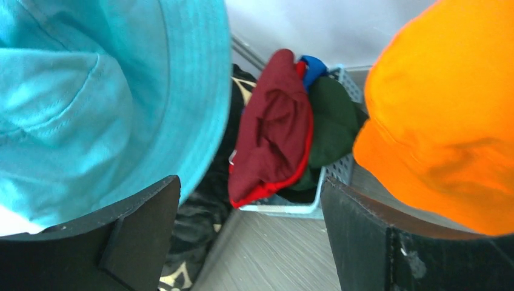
Question: Leaving out the nearer of the red bucket hat at (273, 127) and the orange bucket hat at (442, 109) to the camera, is the red bucket hat at (273, 127) the one left?
Answer: yes

Question: If the aim is to nudge the orange bucket hat at (442, 109) so it ends up nearer the red bucket hat at (273, 127), should the gripper contact the orange bucket hat at (442, 109) on its left or right side from the camera's perspective?
Answer: right

Question: Suppose the red bucket hat at (273, 127) and the orange bucket hat at (442, 109) were aligned directly in front of the lens, one behind the other. Which would hide the other, the red bucket hat at (273, 127) or the orange bucket hat at (442, 109)?
Answer: the orange bucket hat

